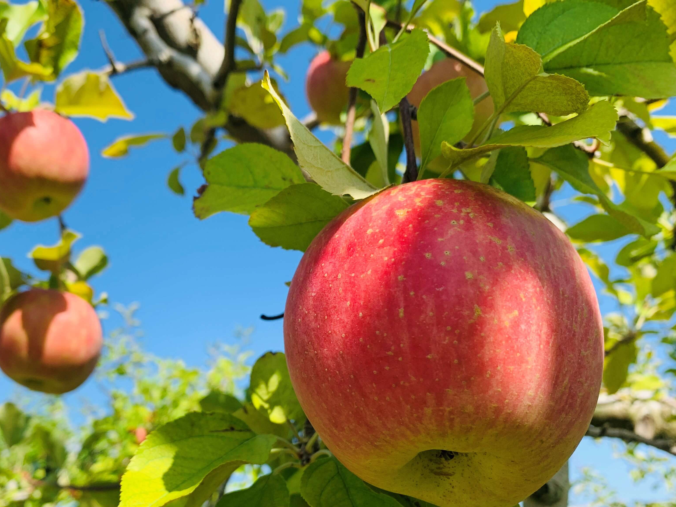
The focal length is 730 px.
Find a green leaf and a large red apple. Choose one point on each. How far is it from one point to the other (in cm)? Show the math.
Green leaf: at (544, 135), depth: about 19.7 cm
Large red apple: at (446, 343), depth: about 18.5 cm
Offset across the image: about 6.4 cm
Depth offset = 19.7 - 18.5 = 1.2 cm
Straight-line distance = sqrt(offset across the image^2 + depth offset^2) = sqrt(6.4^2 + 1.2^2) = 6.5 cm
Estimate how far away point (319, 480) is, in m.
0.256
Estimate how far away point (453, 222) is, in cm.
19.7
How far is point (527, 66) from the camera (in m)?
0.194
